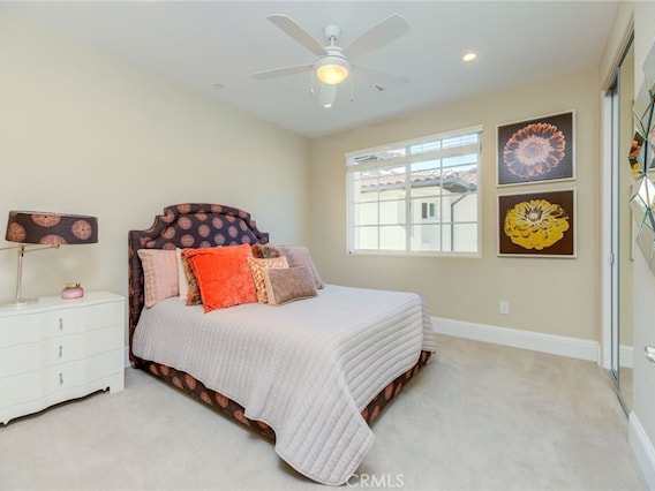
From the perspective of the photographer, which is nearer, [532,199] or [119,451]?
[119,451]

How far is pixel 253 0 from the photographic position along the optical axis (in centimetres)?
204

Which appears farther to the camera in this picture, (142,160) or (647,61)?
(142,160)

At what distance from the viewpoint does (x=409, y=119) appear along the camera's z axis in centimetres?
385

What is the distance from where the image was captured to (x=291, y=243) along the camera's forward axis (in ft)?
14.7

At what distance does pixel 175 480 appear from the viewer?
148cm

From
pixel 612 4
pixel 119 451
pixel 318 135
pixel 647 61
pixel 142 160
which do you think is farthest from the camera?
pixel 318 135

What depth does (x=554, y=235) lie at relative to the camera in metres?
3.00

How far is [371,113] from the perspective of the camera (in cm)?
381

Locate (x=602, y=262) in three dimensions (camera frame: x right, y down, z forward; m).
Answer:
(2.33, 0.14, 2.63)

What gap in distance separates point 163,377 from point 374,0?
3.09 metres

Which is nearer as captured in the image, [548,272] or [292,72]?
[292,72]

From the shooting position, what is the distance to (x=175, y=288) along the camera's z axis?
107 inches

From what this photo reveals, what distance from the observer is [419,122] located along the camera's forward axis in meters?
3.78

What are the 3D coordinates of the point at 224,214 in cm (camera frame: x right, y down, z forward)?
(-114, -34, 348)

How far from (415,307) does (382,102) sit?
231 centimetres

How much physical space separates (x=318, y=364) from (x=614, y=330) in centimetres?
260

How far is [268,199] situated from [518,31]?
3.03 meters

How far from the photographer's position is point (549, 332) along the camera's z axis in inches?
120

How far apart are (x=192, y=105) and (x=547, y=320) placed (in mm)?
4192

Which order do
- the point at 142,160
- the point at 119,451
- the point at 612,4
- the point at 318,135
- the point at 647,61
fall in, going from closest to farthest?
the point at 647,61, the point at 119,451, the point at 612,4, the point at 142,160, the point at 318,135

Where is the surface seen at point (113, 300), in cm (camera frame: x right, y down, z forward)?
(-154, 40, 228)

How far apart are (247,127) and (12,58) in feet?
6.69
